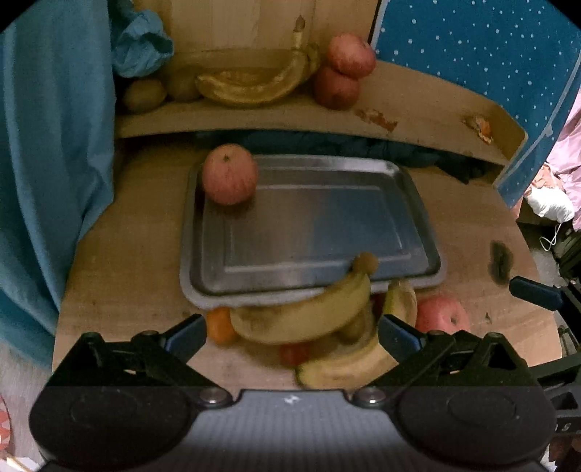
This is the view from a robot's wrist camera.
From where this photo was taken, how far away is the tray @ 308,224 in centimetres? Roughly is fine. 31
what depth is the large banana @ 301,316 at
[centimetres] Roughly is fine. 19
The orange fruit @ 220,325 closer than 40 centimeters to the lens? Yes
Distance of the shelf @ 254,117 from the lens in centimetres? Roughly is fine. 31
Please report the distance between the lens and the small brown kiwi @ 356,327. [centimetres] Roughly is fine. 24
